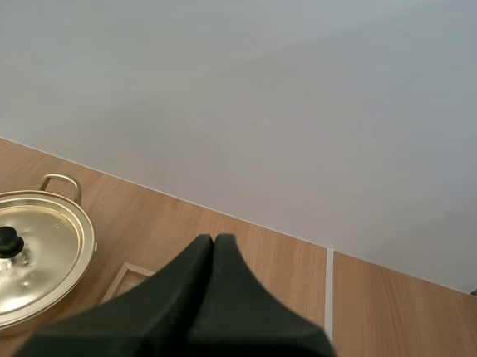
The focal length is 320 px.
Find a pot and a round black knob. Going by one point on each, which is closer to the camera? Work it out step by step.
Pot: at (40, 244), depth ≈ 36.5 cm
Round black knob: at (7, 244), depth ≈ 33.1 cm
Comparison: 33.1 < 36.5
Closer: round black knob
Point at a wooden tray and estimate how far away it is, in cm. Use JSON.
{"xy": [130, 276], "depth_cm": 42.6}
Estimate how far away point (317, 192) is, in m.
0.477
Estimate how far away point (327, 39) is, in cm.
33.5
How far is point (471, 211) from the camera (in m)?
0.439
